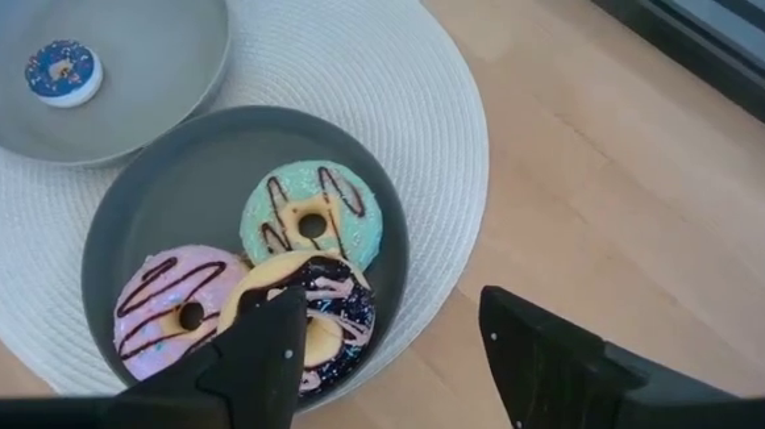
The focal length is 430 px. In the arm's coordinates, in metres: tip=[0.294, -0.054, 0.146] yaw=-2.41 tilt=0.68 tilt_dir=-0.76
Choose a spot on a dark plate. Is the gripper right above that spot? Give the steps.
Dark plate: pixel (174, 201)
Going straight down, the gripper lands at: (396, 351)
Offset right in the image ≈ -0.145 m
Offset up in the image ≈ 0.095 m
Image right, in the arm's axes = (cos(yaw), sin(yaw)) = (cos(-2.41), sin(-2.41)) = (-0.744, -0.668)
Image up, in the arm's axes = (-sin(yaw), cos(yaw)) = (0.668, -0.744)
Move = offset right · image right + offset up · image up = -0.145 · (-0.744, -0.668) + 0.095 · (0.668, -0.744) = (0.171, 0.026) m
New position = tip + move = (0.294, -0.054) + (0.171, 0.026) = (0.465, -0.028) m
Length of the move = √(0.171² + 0.026²) = 0.173 m
Lined up (within 0.02 m)? 0.173 ≥ 0.02, so no
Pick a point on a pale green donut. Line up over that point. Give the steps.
Pale green donut: pixel (306, 188)
Going straight down, the gripper lands at: (396, 351)
Offset right in the image ≈ -0.052 m
Offset up in the image ≈ 0.091 m
Image right, in the arm's axes = (cos(yaw), sin(yaw)) = (cos(-2.41), sin(-2.41)) = (-0.744, -0.668)
Image up, in the arm's axes = (-sin(yaw), cos(yaw)) = (0.668, -0.744)
Move = offset right · image right + offset up · image up = -0.052 · (-0.744, -0.668) + 0.091 · (0.668, -0.744) = (0.099, -0.033) m
New position = tip + move = (0.294, -0.054) + (0.099, -0.033) = (0.393, -0.087) m
Length of the move = √(0.099² + (-0.033)²) = 0.104 m
Already lined up (within 0.02 m)? 0.104 ≥ 0.02, so no
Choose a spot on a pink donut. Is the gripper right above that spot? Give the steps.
Pink donut: pixel (186, 278)
Going straight down, the gripper lands at: (396, 351)
Offset right in the image ≈ -0.116 m
Offset up in the image ≈ 0.037 m
Image right, in the arm's axes = (cos(yaw), sin(yaw)) = (cos(-2.41), sin(-2.41)) = (-0.744, -0.668)
Image up, in the arm's axes = (-sin(yaw), cos(yaw)) = (0.668, -0.744)
Move = offset right · image right + offset up · image up = -0.116 · (-0.744, -0.668) + 0.037 · (0.668, -0.744) = (0.111, 0.050) m
New position = tip + move = (0.294, -0.054) + (0.111, 0.050) = (0.405, -0.004) m
Length of the move = √(0.111² + 0.050²) = 0.122 m
Lined up (within 0.02 m)? 0.122 ≥ 0.02, so no
